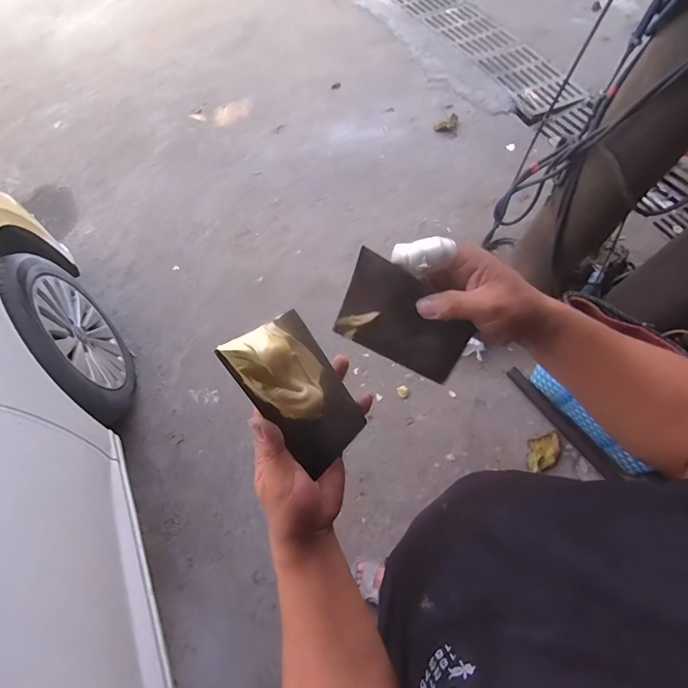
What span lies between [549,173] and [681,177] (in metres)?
1.551

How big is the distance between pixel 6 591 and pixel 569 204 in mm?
1576

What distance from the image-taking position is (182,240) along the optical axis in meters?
1.916

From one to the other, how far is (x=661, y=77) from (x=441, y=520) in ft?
3.994

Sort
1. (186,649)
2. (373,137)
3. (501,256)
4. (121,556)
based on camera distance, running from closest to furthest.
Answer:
(121,556), (186,649), (501,256), (373,137)

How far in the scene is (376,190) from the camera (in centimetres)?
202.1

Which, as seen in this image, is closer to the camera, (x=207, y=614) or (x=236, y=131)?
(x=207, y=614)

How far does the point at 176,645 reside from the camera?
3.669ft

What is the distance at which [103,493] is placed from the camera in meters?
1.027

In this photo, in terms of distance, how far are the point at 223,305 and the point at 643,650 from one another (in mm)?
1754

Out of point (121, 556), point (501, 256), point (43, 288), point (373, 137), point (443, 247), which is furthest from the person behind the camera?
point (373, 137)

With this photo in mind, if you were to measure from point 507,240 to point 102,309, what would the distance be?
1.851 metres

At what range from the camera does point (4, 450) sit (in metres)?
0.793

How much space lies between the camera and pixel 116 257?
6.230ft

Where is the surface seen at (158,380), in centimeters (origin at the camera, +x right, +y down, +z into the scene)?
(-76.1, 15.0, 159.9)

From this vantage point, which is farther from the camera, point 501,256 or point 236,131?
point 236,131

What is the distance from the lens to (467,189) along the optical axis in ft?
6.487

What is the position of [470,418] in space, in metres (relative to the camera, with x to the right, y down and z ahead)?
(0.482, 0.283, 1.485)

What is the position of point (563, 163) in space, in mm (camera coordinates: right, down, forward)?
(646, -530, 1146)

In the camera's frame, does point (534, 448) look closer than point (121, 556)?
No

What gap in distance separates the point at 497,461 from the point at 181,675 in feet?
3.825

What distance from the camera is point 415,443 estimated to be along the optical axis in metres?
1.386

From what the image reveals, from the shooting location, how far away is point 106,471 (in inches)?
42.65
